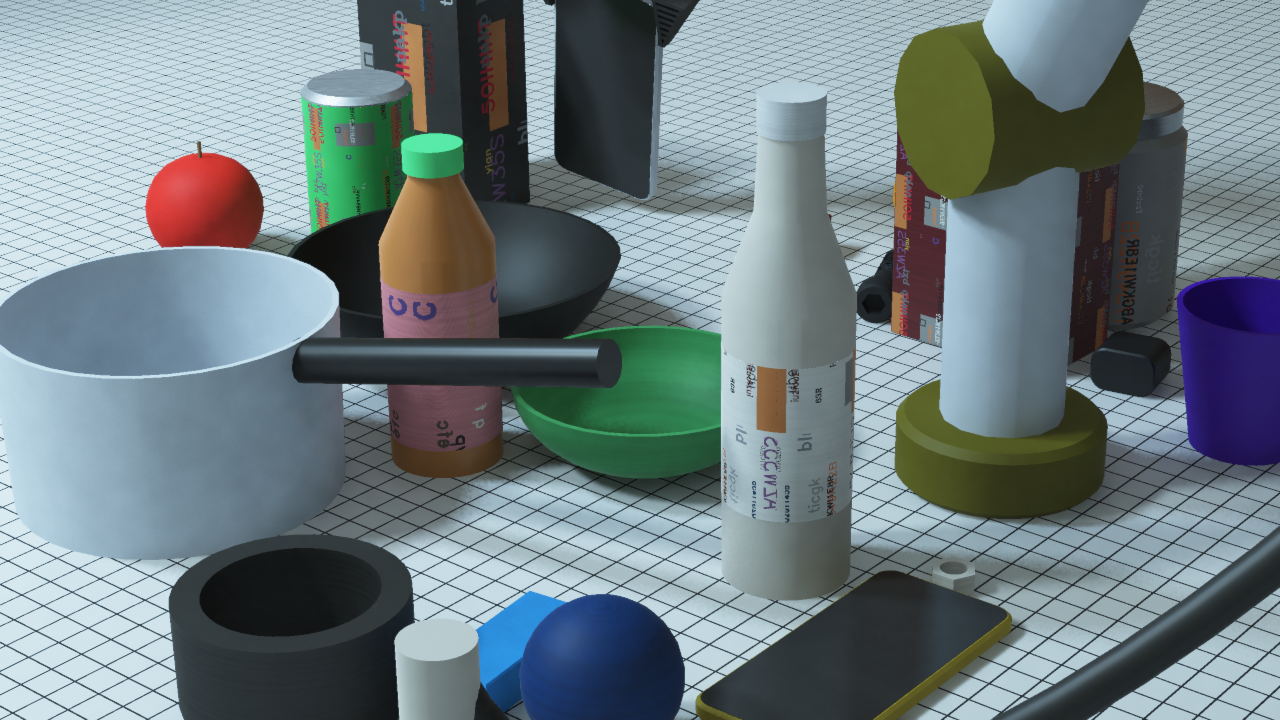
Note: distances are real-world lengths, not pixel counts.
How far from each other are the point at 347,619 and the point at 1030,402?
34.7 cm

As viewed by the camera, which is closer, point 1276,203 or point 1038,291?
point 1038,291

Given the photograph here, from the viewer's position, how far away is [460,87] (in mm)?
1484

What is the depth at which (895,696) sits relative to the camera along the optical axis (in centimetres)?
97.9

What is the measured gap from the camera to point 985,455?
1.129 metres

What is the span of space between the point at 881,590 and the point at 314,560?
0.254 metres

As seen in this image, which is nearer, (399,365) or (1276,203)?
(399,365)

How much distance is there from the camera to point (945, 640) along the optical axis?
1020 mm

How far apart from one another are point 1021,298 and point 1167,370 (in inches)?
7.84

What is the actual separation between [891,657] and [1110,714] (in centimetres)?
9.5

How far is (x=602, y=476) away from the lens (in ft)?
3.903

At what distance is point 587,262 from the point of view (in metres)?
1.360

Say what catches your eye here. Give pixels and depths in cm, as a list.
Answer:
- bowl (640, 402): 125.3 cm
- bottle (440, 302): 115.2 cm

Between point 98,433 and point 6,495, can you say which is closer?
point 98,433

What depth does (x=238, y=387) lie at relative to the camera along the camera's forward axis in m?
1.092

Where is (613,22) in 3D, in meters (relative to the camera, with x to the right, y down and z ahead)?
(-0.016, -0.209, 1.457)

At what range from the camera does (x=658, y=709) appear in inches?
36.42

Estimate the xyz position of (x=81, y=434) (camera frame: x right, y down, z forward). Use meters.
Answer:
(-0.259, 0.034, 1.091)
